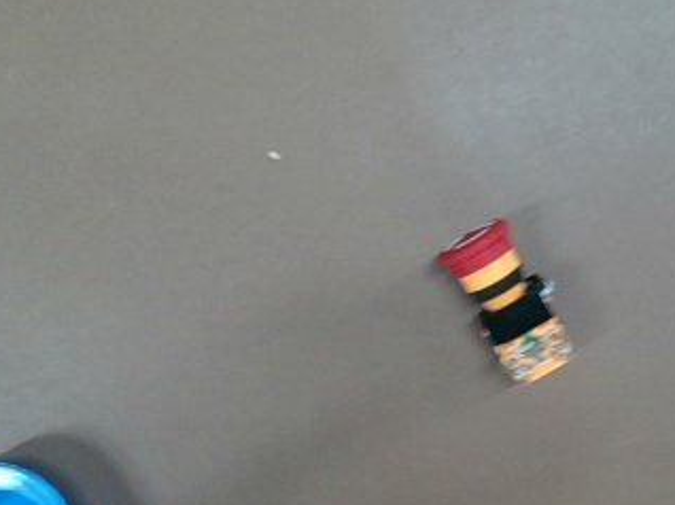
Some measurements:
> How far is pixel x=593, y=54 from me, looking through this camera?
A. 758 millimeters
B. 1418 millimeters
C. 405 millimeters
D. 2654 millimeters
C. 405 millimeters
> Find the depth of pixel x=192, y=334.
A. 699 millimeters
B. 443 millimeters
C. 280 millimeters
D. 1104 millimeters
B. 443 millimeters
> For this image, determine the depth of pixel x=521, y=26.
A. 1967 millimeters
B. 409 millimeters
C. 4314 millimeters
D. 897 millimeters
B. 409 millimeters
